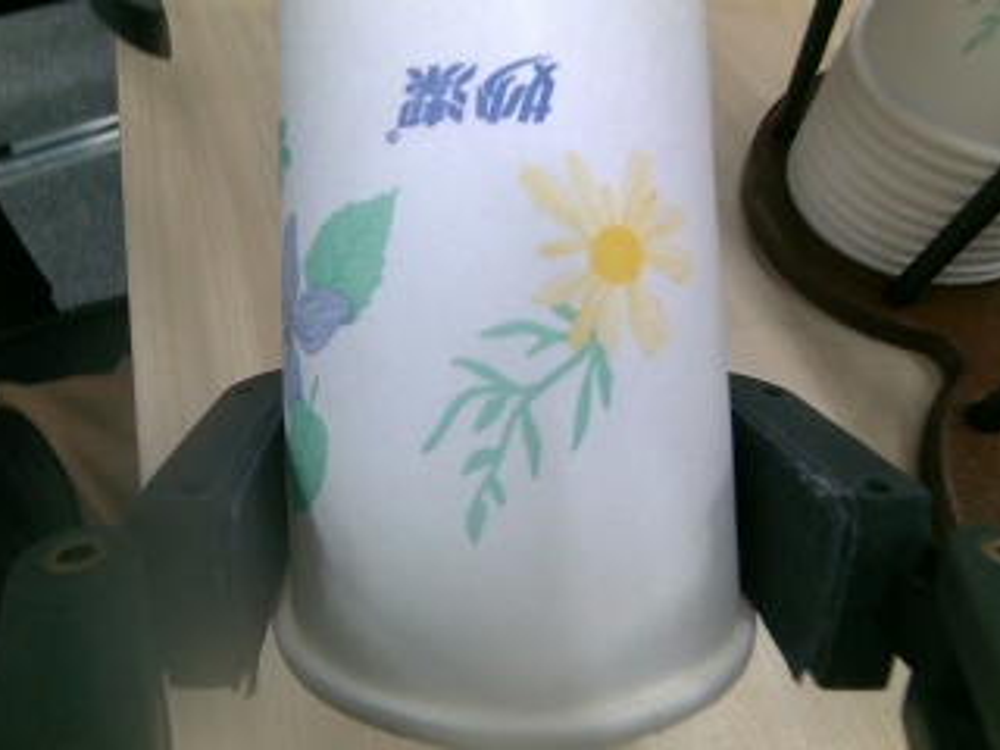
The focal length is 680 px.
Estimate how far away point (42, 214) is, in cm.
118.0
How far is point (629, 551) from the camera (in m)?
0.061
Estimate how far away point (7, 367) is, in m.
0.389
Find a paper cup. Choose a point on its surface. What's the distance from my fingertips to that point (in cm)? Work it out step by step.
Where the fingertips would meet: at (495, 413), depth ≈ 11.2 cm
Paper cup: at (514, 614), depth ≈ 6.0 cm
Forward = object depth − fingertip depth = 6.0 − 11.2 = -5.2 cm
Right of the fingertips ≈ -0.3 cm
Down from the fingertips ≈ 1.5 cm
Straight-line distance = √(forward² + right² + down²) = √((-5.2)² + (-0.3)² + 1.5²) = 5.4 cm
